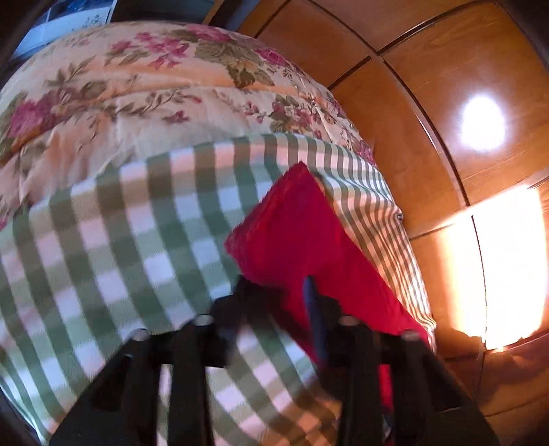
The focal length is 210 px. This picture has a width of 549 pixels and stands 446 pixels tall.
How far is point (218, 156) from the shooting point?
12.8 cm

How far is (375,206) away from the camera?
29.1cm

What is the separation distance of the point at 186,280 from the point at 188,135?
0.311 feet

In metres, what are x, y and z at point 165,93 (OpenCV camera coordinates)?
(-0.082, -0.103, 0.120)

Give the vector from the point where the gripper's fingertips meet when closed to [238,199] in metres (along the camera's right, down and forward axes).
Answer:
(-0.022, -0.054, 0.005)

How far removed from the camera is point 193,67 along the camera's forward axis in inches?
5.69

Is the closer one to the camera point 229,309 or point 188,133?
point 229,309

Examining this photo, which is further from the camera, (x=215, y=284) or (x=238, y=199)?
(x=238, y=199)

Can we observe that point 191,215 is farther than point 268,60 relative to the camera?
No

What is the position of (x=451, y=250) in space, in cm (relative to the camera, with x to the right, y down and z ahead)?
(41.8, 5.0, 35.9)

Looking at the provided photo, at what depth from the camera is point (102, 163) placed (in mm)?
83

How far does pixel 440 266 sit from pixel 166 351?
55.2 centimetres

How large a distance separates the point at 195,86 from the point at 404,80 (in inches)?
18.34

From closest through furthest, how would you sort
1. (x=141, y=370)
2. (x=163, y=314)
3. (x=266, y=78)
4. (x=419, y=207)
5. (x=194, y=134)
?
(x=141, y=370) → (x=163, y=314) → (x=194, y=134) → (x=266, y=78) → (x=419, y=207)

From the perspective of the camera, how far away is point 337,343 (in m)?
0.07

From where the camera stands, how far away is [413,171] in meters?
0.39

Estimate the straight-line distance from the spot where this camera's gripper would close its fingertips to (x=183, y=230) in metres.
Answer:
0.06

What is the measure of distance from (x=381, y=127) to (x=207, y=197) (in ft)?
1.53

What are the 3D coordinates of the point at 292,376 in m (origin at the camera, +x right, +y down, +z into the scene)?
(0.013, 0.098, 0.114)

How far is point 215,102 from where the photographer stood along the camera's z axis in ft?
0.49

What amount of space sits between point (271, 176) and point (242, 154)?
1.21 inches

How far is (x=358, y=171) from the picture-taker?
0.973ft

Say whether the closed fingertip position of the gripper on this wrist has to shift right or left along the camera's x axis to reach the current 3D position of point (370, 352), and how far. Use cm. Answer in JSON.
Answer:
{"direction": "right", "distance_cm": 3.3}

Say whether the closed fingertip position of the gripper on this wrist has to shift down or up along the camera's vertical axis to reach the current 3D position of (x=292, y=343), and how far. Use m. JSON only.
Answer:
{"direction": "down", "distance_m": 0.041}

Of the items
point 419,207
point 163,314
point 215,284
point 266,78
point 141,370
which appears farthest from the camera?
point 419,207

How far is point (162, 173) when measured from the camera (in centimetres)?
10.1
